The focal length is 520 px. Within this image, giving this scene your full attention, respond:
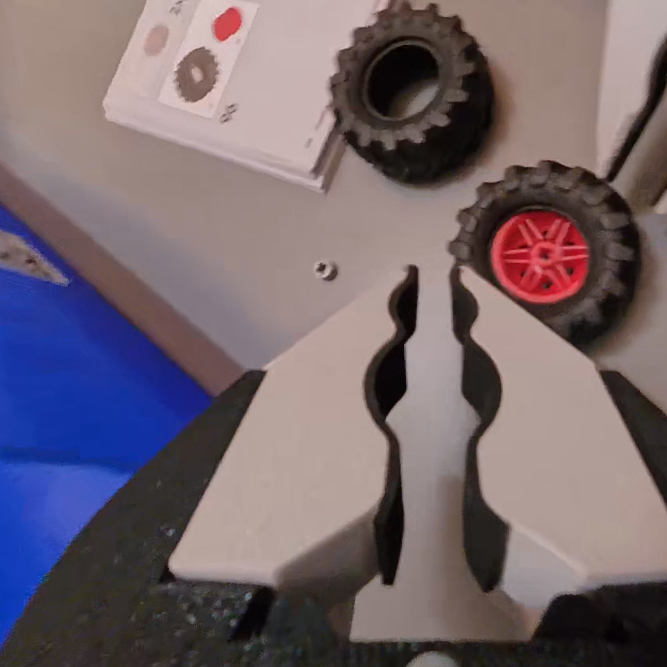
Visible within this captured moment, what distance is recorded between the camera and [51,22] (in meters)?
0.300

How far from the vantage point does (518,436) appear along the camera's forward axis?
79 millimetres

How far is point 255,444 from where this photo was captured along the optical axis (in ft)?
0.281

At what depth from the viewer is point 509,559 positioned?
0.067m

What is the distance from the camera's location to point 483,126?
17.4cm

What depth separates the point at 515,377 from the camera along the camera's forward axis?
3.55 inches

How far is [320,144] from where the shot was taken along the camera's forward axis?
0.207 meters

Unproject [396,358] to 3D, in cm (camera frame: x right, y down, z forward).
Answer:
(1.4, 0.5, 10.3)

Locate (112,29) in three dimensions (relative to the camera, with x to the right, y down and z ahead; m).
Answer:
(-0.101, -0.146, 0.278)

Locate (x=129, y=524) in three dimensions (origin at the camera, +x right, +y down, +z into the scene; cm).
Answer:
(-2.5, 2.5, 7.7)

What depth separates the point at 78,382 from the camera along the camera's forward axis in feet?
0.533

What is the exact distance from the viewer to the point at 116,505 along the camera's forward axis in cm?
7.9
